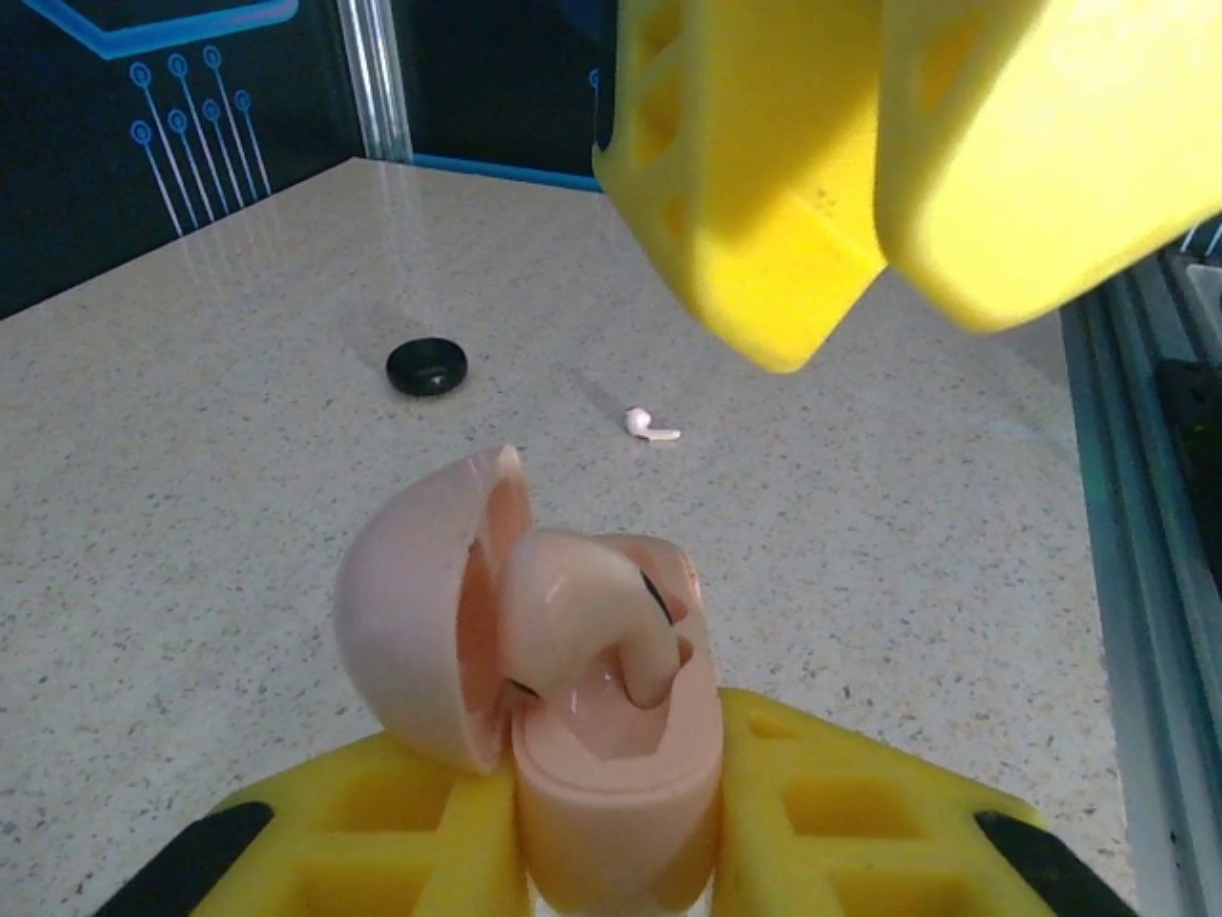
Prompt: Find the true width of the black puck. I need it in m.
Response: About 0.048 metres.

Prompt: Distance from camera: which is greater, the whitish earbud at 575,600 or the black puck?
Response: The black puck.

Prompt: Estimate how far from the lens the pink charging case is. I need it in m.
Response: About 0.063 metres.

